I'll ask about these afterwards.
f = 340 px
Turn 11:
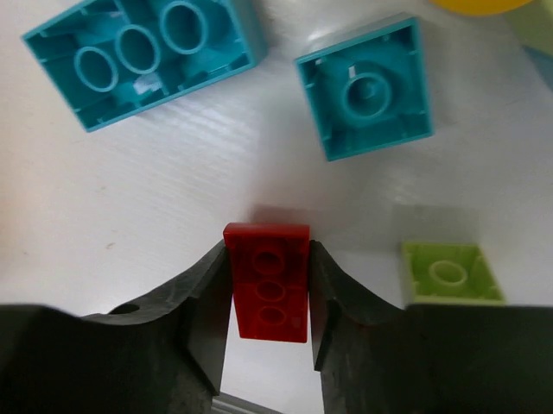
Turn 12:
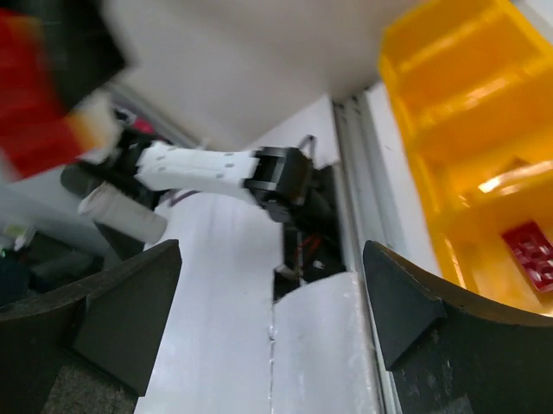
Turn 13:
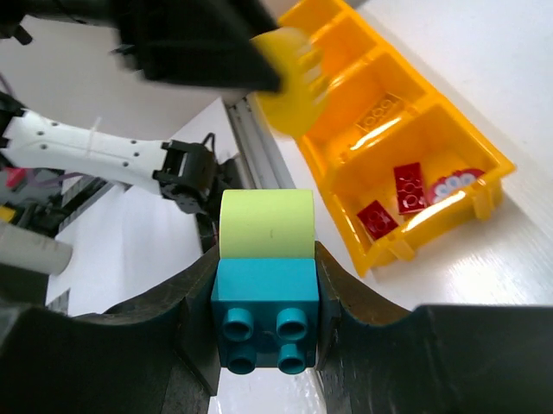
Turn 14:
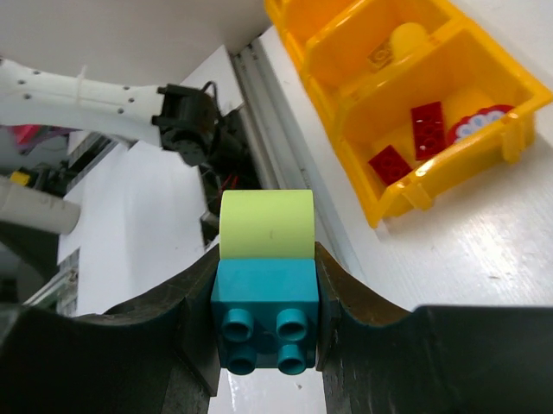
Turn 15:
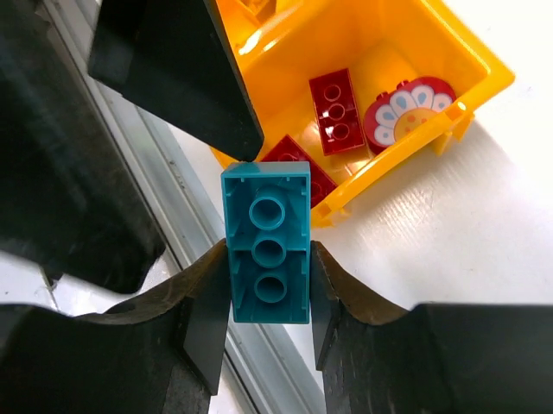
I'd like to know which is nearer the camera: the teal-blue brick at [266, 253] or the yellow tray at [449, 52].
the teal-blue brick

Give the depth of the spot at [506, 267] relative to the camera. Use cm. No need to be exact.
23cm

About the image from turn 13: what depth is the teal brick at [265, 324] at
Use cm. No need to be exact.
10cm

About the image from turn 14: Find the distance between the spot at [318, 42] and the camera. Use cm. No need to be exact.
42cm

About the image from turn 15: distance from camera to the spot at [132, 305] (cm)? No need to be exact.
8cm

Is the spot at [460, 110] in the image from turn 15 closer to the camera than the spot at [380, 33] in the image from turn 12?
yep

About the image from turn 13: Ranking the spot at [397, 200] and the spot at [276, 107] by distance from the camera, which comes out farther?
the spot at [397, 200]

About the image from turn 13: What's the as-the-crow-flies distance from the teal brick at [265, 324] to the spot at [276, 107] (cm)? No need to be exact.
16cm

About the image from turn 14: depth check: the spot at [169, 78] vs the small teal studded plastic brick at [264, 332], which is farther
the spot at [169, 78]

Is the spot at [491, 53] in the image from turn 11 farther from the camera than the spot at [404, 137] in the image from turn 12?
nope

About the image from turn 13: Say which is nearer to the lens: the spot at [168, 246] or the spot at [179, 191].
the spot at [179, 191]

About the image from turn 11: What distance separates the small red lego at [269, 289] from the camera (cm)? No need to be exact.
14cm

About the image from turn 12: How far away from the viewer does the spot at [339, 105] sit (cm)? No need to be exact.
70cm

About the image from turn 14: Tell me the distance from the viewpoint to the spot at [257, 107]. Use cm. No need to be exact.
59cm

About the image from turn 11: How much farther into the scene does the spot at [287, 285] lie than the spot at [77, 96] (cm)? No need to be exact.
3cm

